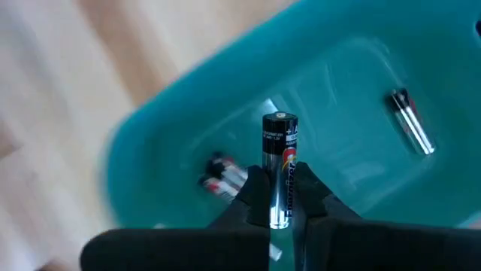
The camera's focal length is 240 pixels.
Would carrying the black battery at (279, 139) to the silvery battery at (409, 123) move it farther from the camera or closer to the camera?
Farther
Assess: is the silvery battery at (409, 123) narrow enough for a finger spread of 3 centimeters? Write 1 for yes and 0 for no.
1
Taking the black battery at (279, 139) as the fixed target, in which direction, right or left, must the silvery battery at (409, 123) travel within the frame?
Left
